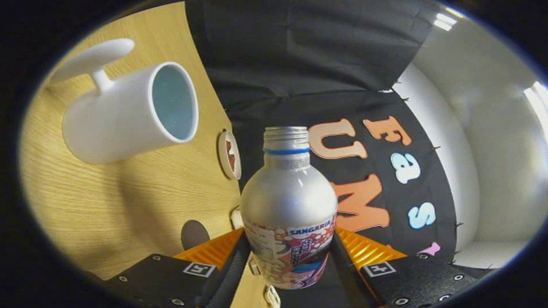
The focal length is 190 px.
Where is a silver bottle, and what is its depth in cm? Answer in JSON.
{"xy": [289, 201], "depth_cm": 9.9}
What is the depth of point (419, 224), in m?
0.781
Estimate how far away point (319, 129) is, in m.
0.974
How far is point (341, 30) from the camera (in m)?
0.582
